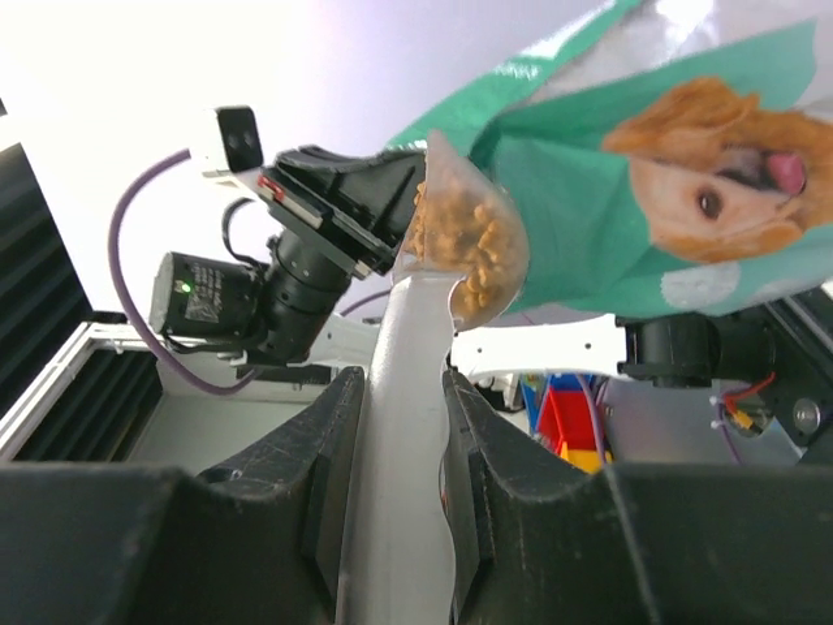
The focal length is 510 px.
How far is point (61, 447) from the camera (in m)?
2.20
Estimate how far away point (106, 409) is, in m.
2.50
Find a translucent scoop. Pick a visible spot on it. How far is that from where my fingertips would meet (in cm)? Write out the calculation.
Where the fingertips would meet: pixel (403, 375), depth ~ 14.9 cm
Translucent scoop: pixel (466, 231), depth ~ 16.6 cm
Ahead = object depth - fingertip depth = 16.6 - 14.9 = 1.7 cm
Right of the fingertips ~ 2.0 cm
Down from the fingertips ~ -4.4 cm
Straight-line distance = sqrt(ahead**2 + right**2 + down**2) = sqrt(1.7**2 + 2.0**2 + (-4.4)**2) = 5.1 cm
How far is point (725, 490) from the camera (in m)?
0.03
